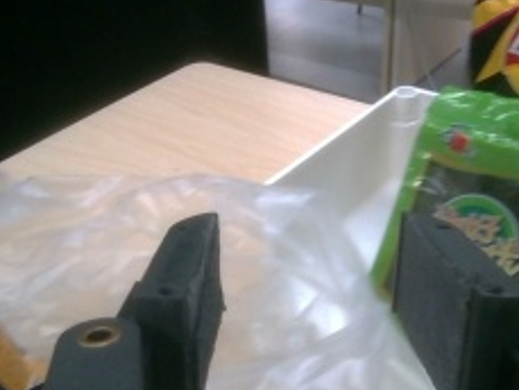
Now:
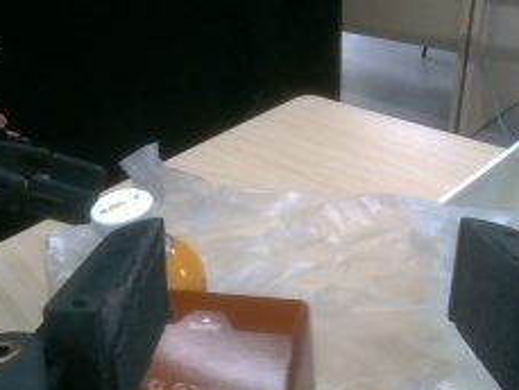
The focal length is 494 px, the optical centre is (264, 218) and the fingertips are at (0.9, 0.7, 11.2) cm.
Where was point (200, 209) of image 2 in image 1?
[0, 206]
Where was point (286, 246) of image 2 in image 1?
[107, 237]
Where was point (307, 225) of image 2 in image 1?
[124, 214]
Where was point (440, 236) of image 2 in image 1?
[262, 217]
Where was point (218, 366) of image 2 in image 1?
out of view
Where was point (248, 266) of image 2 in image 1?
[62, 264]
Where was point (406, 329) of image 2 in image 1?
[240, 317]
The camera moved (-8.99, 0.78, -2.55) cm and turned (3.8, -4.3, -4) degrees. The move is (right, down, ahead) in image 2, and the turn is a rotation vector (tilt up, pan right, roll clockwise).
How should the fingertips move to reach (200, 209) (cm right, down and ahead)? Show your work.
In image 1: (0, 206)
Lens distortion: small
Corrected for the turn = (0, 206) rotated by (-3.8, 4.3, 4) degrees = (46, 222)
Disparity in x = 46 - 200 = -154 px
Pixels from centre = 46 - 264 = -218 px
Depth = (focal length × move right - pixels from centre × move ahead) / disparity = (494 × (-8.99) - (-218) × (-2.55)) / (-154) = (-4441.06 - 555.9) / (-154) = -4996.96 / (-154) = 32.4 cm
Right of the camera = (x - centre x) × depth / focal length = (200 - 264) × 32.4 / 494 = -4.2 cm
Down from the camera = (y - centre y) × depth / focal length = (209 - 218) × 32.4 / 494 = -0.6 cm
Offset = (right, down, depth) - fingertips = (-4.2, -0.6, 32.4) - (0.9, 0.7, 11.2) = (-5.1, -1.3, 21.2) cm
Would closing now pinch that exact spot? no
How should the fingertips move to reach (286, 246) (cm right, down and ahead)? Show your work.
In image 1: (107, 237)
Lens distortion: small
Corrected for the turn = (107, 237) rotated by (-3.8, 4.3, 4) degrees = (144, 260)
Disparity in x = 144 - 286 = -142 px
Pixels from centre = 144 - 264 = -120 px
Depth = (focal length × move right - pixels from centre × move ahead) / disparity = (494 × (-8.99) - (-120) × (-2.55)) / (-142) = (-4441.06 - 306) / (-142) = -4747.06 / (-142) = 33.4 cm
Right of the camera = (x - centre x) × depth / focal length = (286 - 264) × 33.4 / 494 = 1.5 cm
Down from the camera = (y - centre y) × depth / focal length = (246 - 218) × 33.4 / 494 = 1.9 cm
Offset = (right, down, depth) - fingertips = (1.5, 1.9, 33.4) - (0.9, 0.7, 11.2) = (0.6, 1.2, 22.2) cm
Would closing now pinch that exact spot? no
